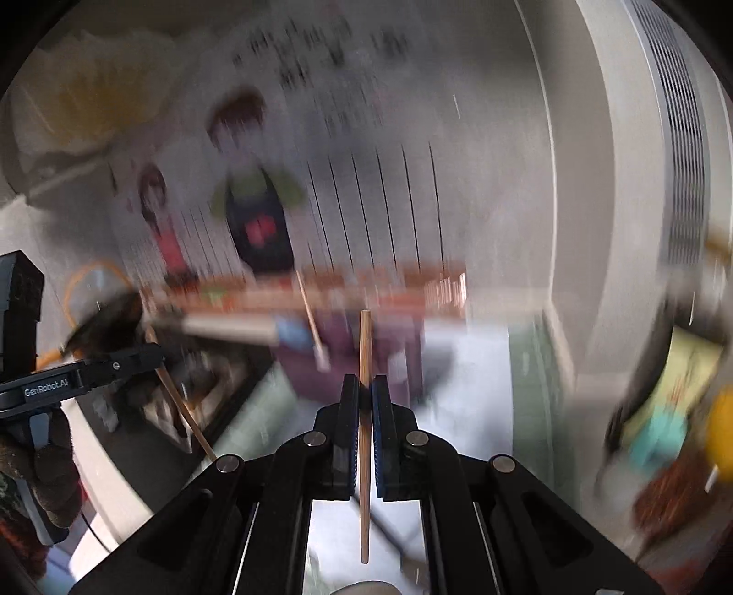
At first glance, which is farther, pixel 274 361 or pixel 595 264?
pixel 274 361

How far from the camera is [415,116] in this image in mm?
334

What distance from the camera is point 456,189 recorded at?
37.6cm

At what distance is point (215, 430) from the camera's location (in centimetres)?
36.5

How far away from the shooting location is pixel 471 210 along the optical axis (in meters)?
0.385

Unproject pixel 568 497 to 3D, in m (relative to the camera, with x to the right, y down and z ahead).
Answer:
(0.199, 0.183, 0.176)

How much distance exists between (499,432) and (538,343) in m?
0.176

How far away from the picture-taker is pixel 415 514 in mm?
229

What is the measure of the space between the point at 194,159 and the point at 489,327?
0.715 meters

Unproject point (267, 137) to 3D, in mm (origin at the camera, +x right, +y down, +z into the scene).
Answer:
(-177, -315, 417)

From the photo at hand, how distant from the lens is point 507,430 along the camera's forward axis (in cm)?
28.8

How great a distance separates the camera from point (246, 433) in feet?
1.166

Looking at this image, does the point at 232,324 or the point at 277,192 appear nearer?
the point at 277,192

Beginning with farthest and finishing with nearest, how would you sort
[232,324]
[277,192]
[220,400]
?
[232,324] > [277,192] > [220,400]

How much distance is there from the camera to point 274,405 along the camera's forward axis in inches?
15.79

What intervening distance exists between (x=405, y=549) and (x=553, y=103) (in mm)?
543

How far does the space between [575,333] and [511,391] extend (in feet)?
0.387

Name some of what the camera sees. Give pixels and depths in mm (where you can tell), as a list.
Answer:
- purple utensil holder [348, 366]: 295 mm
- thin wooden chopstick [364, 435]
